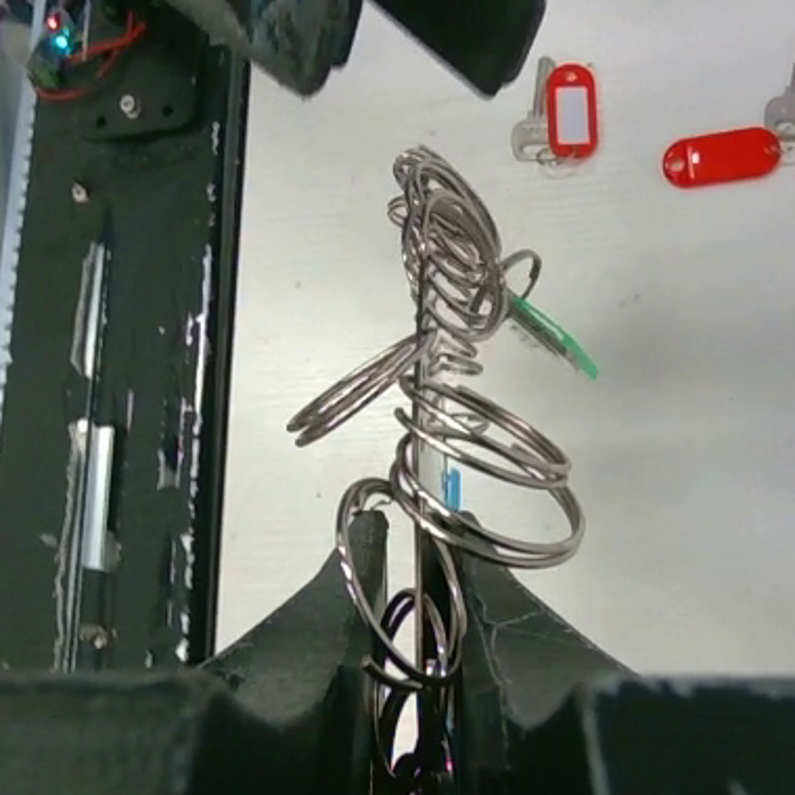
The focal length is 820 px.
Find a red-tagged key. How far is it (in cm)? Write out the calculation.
Position in the image: (747, 153)
Edges: (663, 166), (781, 148)
Size in pixels = √((781 − 663)² + (166 − 148)²) = 119 px
Actual size ≈ 4.8 cm
Depth = focal length × actual size ÷ size in pixels = 820 × 4.8 ÷ 119 = 33.1 cm
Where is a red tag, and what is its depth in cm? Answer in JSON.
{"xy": [570, 86], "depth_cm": 37.5}
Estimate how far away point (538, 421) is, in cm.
35.2
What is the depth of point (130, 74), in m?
0.432
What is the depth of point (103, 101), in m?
0.433
